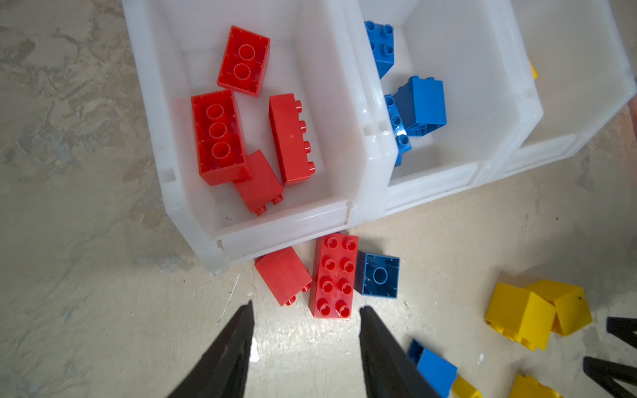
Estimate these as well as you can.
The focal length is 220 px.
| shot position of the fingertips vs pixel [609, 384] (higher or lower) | higher |
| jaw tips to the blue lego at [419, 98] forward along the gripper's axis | 14.7 centimeters |
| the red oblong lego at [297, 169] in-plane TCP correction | 0.6 centimeters left / 2.7 centimeters up |
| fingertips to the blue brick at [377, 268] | 11.1 centimeters |
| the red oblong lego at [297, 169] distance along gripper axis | 9.8 centimeters |
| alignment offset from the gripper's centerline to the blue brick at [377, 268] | 6.0 centimeters right / 5.0 centimeters down |
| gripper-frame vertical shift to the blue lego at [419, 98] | 6.9 centimeters up |
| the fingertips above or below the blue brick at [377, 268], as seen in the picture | below |
